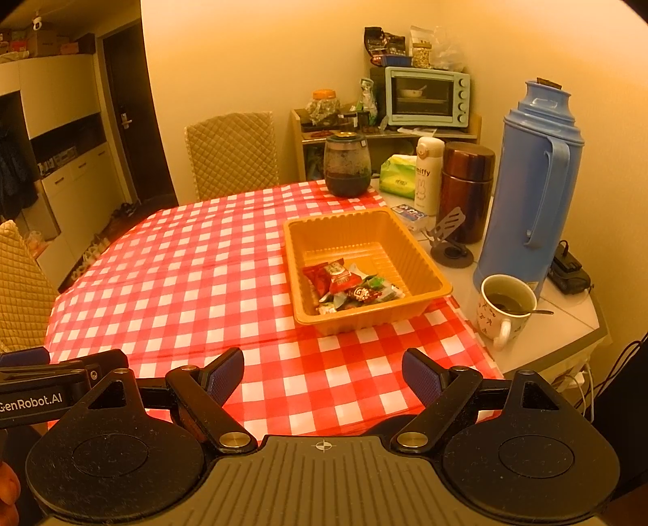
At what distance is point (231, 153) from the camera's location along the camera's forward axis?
51.43 inches

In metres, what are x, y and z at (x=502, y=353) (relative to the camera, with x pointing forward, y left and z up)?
(0.371, -0.258, -0.106)

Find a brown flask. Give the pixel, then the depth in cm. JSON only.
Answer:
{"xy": [468, 190], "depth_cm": 52.6}

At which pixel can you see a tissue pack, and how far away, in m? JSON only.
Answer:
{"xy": [399, 178], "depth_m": 0.768}

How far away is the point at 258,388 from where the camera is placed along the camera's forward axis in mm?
365

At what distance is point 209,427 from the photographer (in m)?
0.062

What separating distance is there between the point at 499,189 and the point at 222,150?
1.262 metres

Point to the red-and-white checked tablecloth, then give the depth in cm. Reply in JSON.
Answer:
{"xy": [195, 275], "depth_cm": 56.6}

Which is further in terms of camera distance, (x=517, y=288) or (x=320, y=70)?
(x=320, y=70)

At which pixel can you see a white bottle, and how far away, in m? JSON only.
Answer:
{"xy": [427, 174], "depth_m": 0.627}

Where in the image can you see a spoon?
[506, 310]

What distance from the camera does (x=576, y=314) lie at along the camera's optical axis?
1.308 ft

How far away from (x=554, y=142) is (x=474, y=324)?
28.7 cm

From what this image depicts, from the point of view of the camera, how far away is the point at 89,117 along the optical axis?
203.7 centimetres

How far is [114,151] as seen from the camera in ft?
8.112

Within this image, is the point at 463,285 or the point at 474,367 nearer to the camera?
the point at 474,367

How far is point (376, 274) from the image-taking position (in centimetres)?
52.6

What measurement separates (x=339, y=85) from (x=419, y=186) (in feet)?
3.539

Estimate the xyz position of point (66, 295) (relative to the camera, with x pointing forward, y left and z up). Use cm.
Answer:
(54.5, 63.0, -4.0)

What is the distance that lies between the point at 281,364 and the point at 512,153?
429mm

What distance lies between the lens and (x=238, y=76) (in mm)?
1264

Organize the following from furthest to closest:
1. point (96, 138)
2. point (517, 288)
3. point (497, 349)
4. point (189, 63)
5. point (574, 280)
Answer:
point (96, 138) > point (189, 63) > point (574, 280) > point (517, 288) > point (497, 349)

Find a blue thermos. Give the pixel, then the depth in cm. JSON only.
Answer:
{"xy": [531, 194], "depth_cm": 32.0}
